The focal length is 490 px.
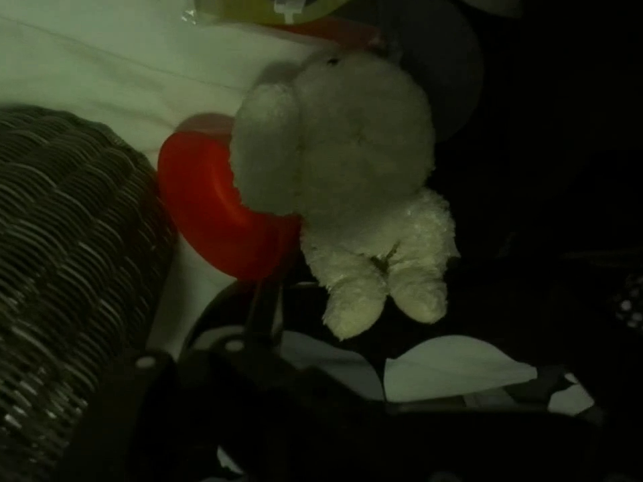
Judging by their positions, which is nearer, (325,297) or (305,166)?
(305,166)

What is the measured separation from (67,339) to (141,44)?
0.208 m

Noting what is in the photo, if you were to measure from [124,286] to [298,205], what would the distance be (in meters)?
0.119

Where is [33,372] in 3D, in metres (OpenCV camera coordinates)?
(-0.129, 0.059, 0.219)

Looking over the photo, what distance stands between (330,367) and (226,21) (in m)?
0.244

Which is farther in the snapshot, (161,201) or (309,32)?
(161,201)

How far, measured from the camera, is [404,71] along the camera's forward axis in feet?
0.861

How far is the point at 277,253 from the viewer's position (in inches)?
13.82

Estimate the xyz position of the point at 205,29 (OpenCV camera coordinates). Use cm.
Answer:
(-7.8, -14.1, 32.9)

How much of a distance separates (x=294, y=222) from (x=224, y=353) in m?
0.232

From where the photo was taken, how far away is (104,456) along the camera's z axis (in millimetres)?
81

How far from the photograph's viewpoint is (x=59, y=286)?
0.253 metres

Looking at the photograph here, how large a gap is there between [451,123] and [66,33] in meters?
0.269

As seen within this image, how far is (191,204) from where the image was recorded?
0.387 meters

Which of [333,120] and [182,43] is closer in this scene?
[333,120]

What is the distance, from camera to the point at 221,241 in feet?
1.307

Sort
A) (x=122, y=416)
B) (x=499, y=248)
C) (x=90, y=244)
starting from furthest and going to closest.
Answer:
(x=499, y=248)
(x=90, y=244)
(x=122, y=416)

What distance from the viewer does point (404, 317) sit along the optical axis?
1.096ft

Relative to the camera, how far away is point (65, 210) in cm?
28.6

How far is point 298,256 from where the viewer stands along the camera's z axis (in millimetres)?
367

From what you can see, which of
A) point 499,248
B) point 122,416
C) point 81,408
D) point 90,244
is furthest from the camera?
point 499,248

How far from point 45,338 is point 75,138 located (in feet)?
0.545

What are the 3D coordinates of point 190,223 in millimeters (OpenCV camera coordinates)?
(-105, -14, 393)
